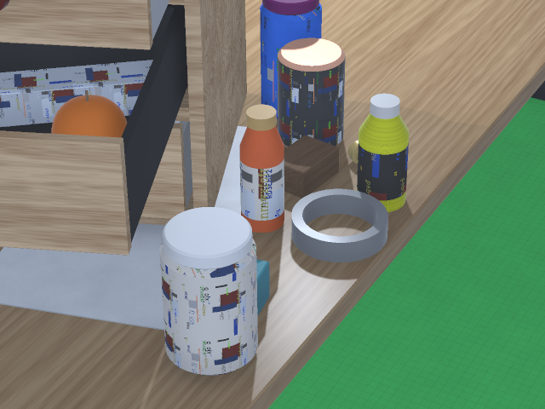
Input: I'm wondering whether the roll of tape is less wide than 5 cm.
Output: No
Input: I'm about to grab the bottle at 262,170. How wide is it? Report lengths in cm.
Output: Approx. 4 cm
Input: What length does the bottle at 262,170 have? Report lengths in cm.
Output: Approx. 13 cm
